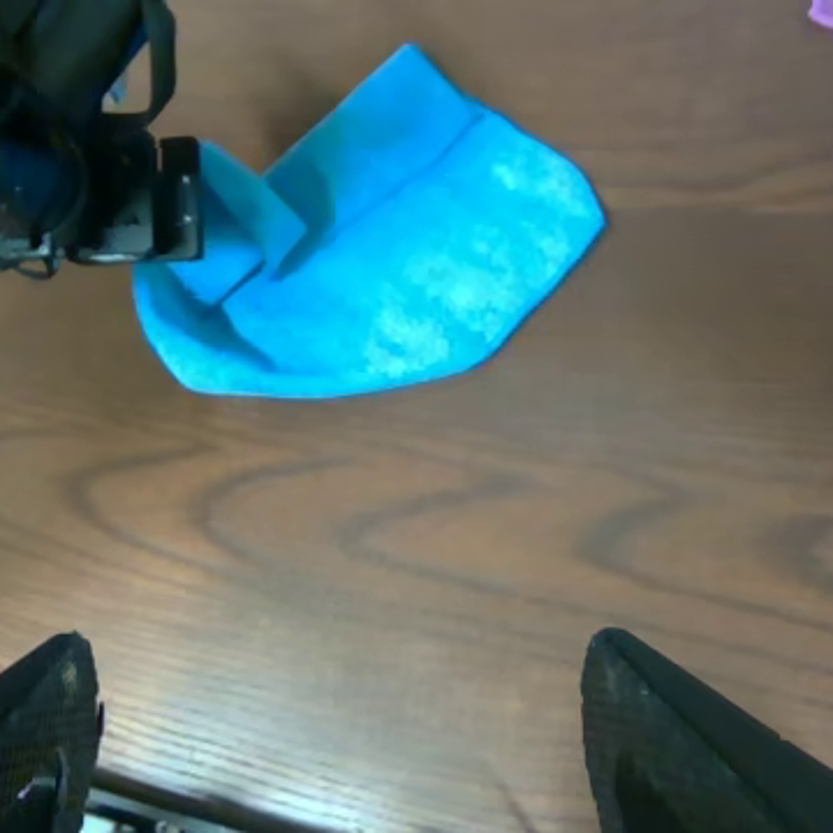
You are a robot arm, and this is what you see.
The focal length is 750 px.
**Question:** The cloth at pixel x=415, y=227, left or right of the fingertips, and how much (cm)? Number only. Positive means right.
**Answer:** +5.4

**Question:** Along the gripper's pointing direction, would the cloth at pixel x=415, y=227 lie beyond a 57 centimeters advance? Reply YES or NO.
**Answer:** NO.

